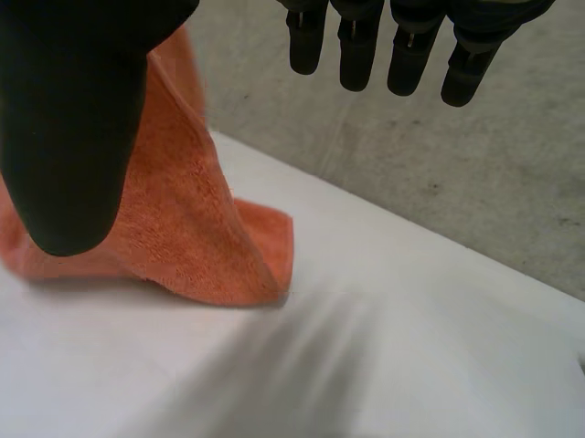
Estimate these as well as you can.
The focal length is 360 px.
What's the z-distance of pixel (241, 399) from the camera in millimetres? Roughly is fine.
225 millimeters

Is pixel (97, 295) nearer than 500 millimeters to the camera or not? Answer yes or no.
yes

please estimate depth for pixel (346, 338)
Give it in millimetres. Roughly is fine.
308 millimeters

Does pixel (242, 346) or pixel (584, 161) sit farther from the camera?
pixel (584, 161)

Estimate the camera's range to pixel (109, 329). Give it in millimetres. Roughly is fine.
242 millimeters

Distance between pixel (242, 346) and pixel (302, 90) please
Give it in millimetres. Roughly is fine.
565 millimeters

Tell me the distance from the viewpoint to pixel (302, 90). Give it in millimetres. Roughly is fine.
709 millimeters

